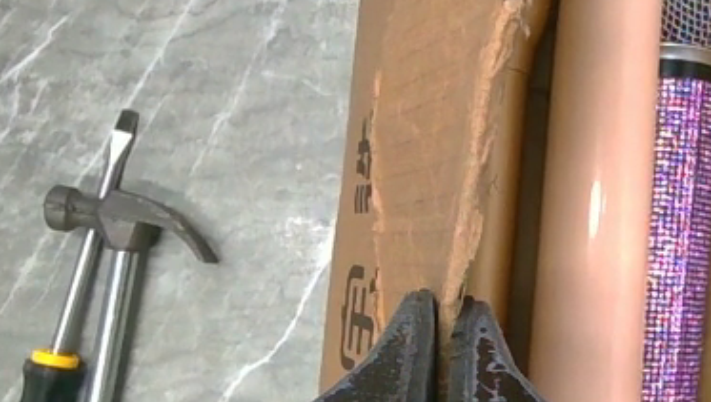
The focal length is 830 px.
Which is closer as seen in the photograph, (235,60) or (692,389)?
(692,389)

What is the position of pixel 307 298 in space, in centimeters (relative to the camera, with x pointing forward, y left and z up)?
(33.2, 1.7, -3.9)

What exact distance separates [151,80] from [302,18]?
6.7 cm

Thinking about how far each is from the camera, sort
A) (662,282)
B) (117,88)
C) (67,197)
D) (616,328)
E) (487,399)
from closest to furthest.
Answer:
1. (487,399)
2. (616,328)
3. (662,282)
4. (67,197)
5. (117,88)

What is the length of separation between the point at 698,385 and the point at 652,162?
8.1 centimetres

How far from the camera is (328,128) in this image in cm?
33.9

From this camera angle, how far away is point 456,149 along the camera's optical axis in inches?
5.43

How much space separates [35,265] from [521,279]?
0.210 meters

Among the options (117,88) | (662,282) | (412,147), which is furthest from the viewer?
(117,88)

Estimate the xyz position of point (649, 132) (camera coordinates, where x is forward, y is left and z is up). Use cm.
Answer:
(23.4, -8.7, 2.0)

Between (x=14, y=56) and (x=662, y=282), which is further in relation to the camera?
(x=14, y=56)

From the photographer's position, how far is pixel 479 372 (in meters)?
0.100

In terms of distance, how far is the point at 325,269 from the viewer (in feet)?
1.088

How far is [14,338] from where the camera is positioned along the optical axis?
0.353m

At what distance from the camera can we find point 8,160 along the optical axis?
36.2 cm

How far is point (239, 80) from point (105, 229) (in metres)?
0.078

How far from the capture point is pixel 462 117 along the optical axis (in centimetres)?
13.9

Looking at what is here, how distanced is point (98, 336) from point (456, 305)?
0.785 feet

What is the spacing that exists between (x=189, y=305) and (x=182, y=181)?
0.164ft

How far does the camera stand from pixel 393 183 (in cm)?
16.8

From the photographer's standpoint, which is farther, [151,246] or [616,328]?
[151,246]

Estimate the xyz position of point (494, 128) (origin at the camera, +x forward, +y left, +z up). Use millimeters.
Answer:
(134, -23, 12)

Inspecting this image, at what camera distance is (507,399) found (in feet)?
0.302
